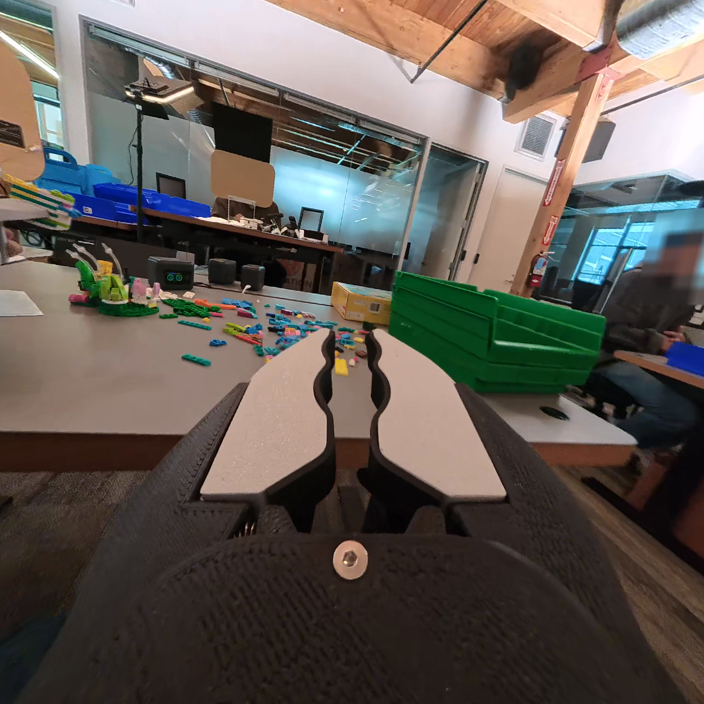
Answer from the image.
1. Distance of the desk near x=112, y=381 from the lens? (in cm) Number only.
26.4
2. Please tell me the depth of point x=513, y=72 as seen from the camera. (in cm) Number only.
348.8
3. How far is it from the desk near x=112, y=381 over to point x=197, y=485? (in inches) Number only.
10.5
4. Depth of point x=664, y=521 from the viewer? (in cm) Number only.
125.7
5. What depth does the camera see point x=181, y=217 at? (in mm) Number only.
1680
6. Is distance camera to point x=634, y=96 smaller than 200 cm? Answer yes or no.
No.
